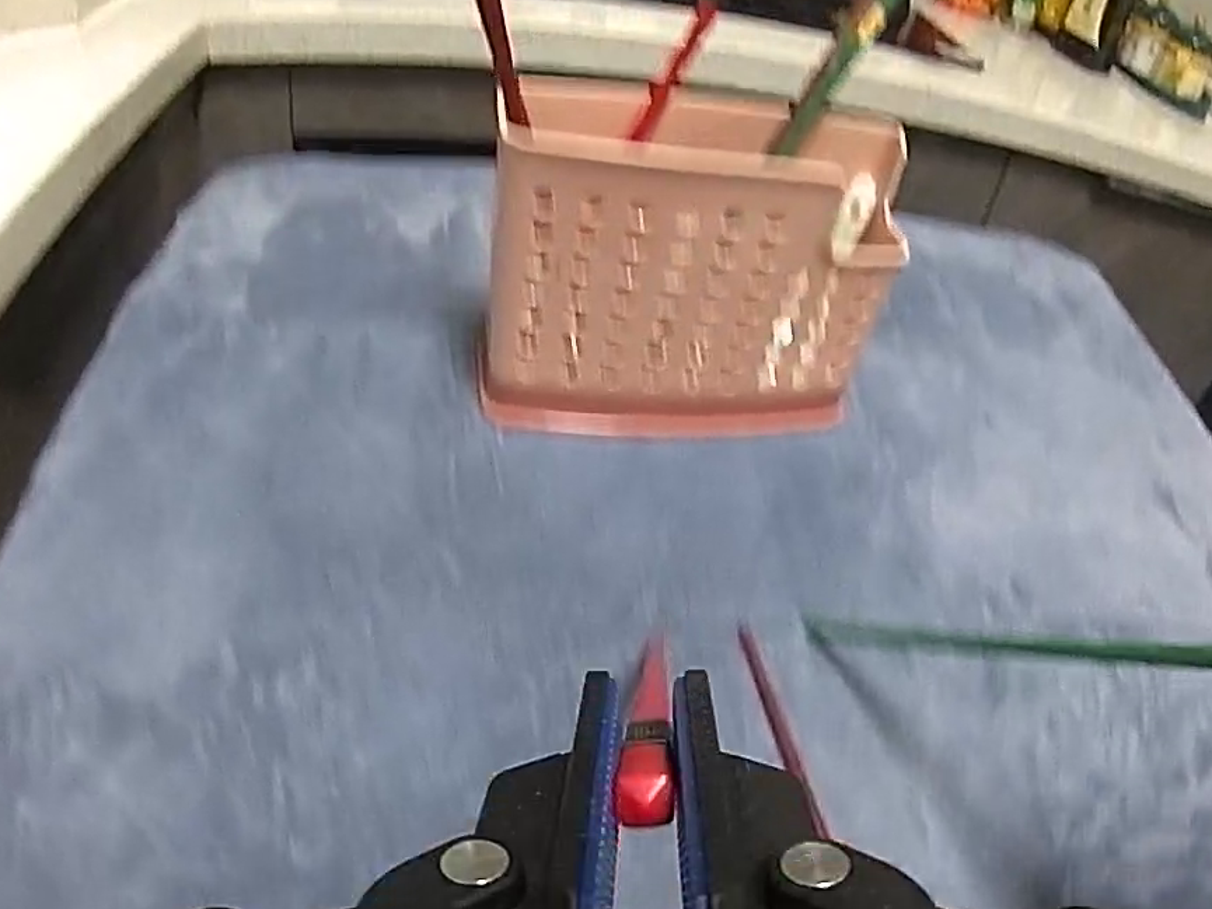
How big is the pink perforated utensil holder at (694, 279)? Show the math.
Real size ≈ 16.0 cm
Edges: (684, 434), (710, 94)
Size in pixels = √((710 − 684)² + (434 − 94)²) = 341 px
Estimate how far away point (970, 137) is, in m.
0.781
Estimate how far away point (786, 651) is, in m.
0.340
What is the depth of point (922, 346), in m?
0.505
